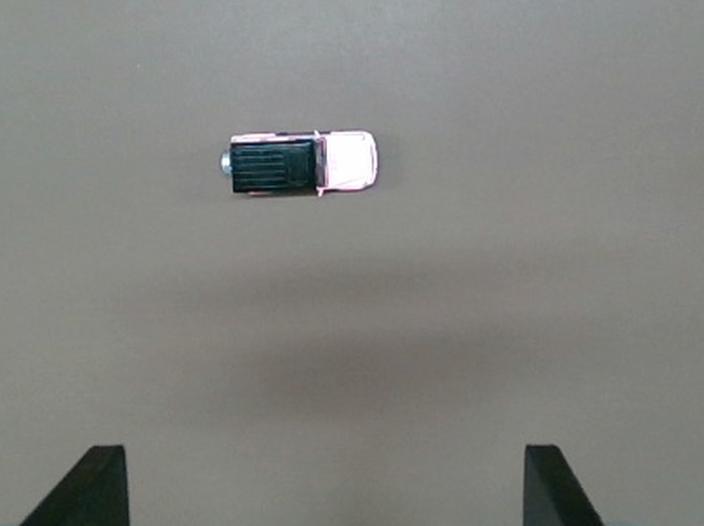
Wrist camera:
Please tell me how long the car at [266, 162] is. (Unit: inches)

Best guess, 5.3 in.

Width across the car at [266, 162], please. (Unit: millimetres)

About 50 mm, judging by the image.

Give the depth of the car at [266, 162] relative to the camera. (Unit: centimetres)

About 56.5 cm from the camera.

